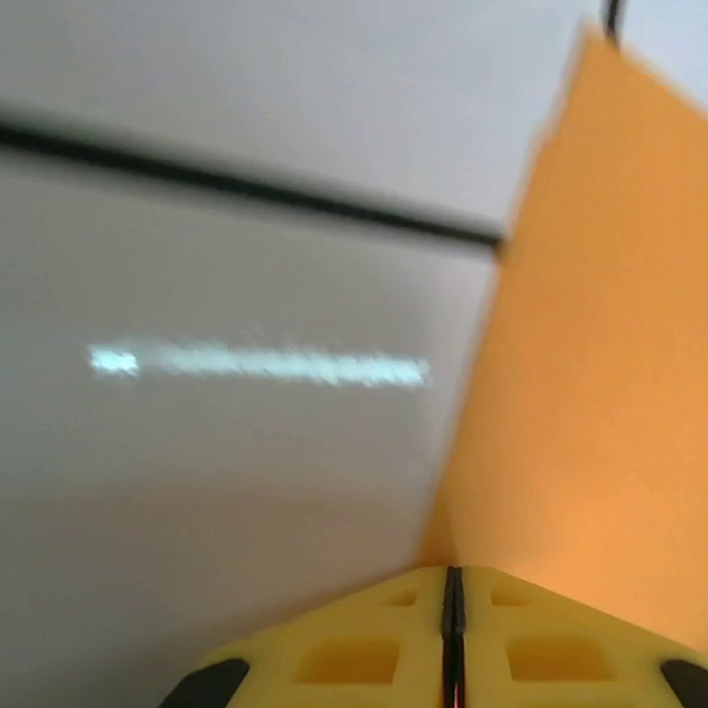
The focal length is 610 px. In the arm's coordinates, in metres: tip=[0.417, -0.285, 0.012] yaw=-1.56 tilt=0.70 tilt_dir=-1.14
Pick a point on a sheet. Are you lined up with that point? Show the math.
Sheet: at (648, 384)
Going straight down, the gripper lands at: (446, 587)
Gap right in the picture ~ 0.047 m
Gap up in the picture ~ 0.026 m
Picture right, in the arm's axes = (cos(yaw), sin(yaw)) = (cos(-1.56), sin(-1.56)) = (0.011, -1.000)
Picture up, in the arm's axes = (-sin(yaw), cos(yaw)) = (1.000, 0.011)
Move = gap right * picture right + gap up * picture up = 0.047 * (0.011, -1.000) + 0.026 * (1.000, 0.011) = (0.027, -0.047) m
Target = tip + move = (0.417, -0.285) + (0.027, -0.047) = (0.444, -0.332) m
Distance to move = sqrt(0.027**2 + (-0.047)**2) = 0.054 m
Lined up (within 0.02 m)? 0.054 >= 0.02, so no
